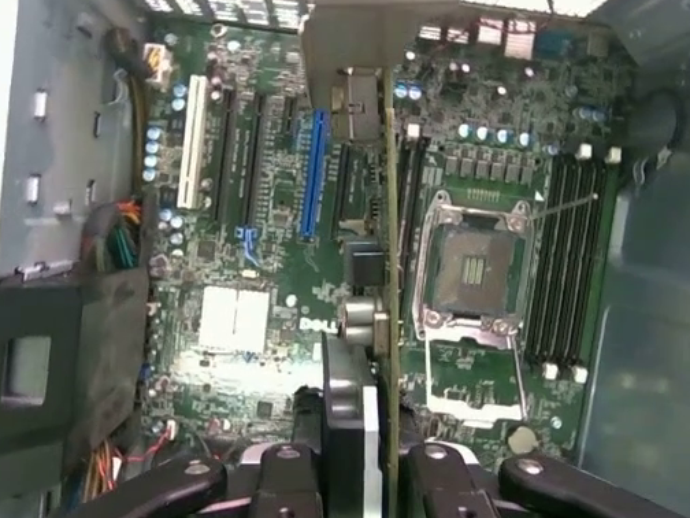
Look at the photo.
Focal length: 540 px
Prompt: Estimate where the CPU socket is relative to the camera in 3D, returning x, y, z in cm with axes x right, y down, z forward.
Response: (10.0, 0.5, 36.5)

